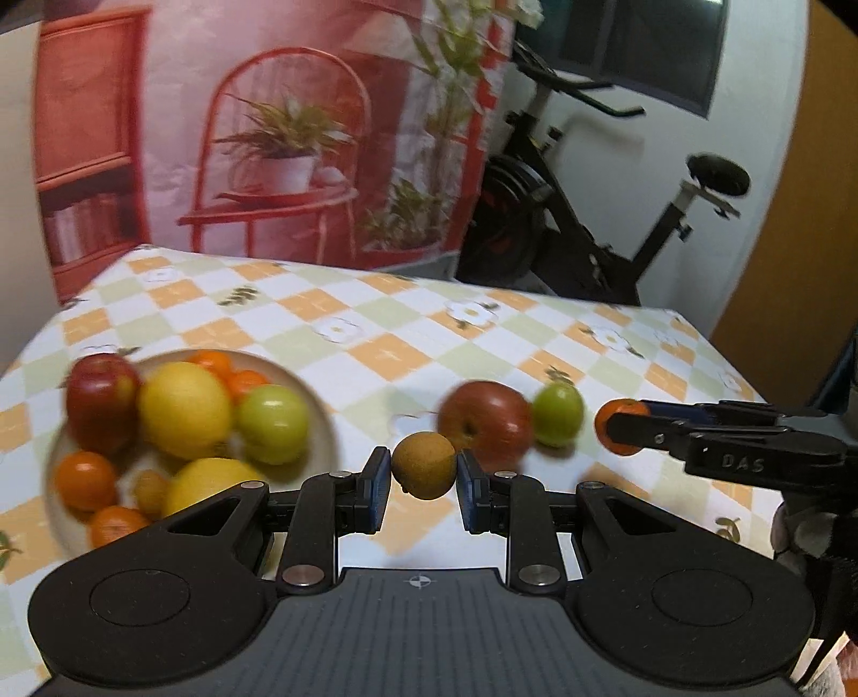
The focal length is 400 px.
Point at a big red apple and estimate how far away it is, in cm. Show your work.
Pixel: (487, 417)
Edges: (443, 400), (530, 446)
Apparent span = √((530 - 443)² + (446 - 400)²) = 98 px
Actual span ≈ 6.1 cm
Depth = focal length × actual span / apparent span = 400 × 6.1 / 98 = 24.9 cm
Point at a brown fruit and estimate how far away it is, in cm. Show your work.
Pixel: (424, 458)
Edges: (423, 432), (423, 499)
Apparent span = 499 - 432 = 67 px
Actual span ≈ 2.6 cm
Depth = focal length × actual span / apparent span = 400 × 2.6 / 67 = 15.5 cm
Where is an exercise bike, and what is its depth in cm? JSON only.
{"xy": [510, 243], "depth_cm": 134.3}
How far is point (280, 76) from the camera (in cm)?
60.5
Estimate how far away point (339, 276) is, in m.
0.462
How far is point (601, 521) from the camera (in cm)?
7.4
